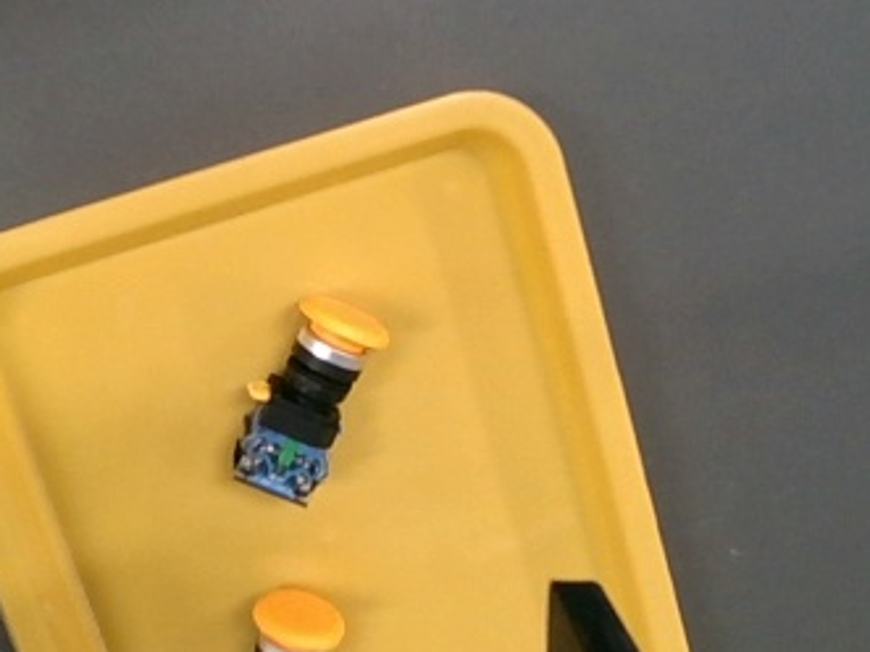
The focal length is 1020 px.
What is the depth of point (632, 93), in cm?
42.5
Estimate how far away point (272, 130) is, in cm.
41.6
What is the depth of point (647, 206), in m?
0.433
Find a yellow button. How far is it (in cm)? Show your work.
Pixel: (298, 621)
Edges: (256, 621), (343, 621)
Size in the image = 343 - 256 = 87 px
Physical size ≈ 3.6 cm
Depth = focal length * physical size / size in the image = 1020 * 3.6 / 87 = 42.2 cm
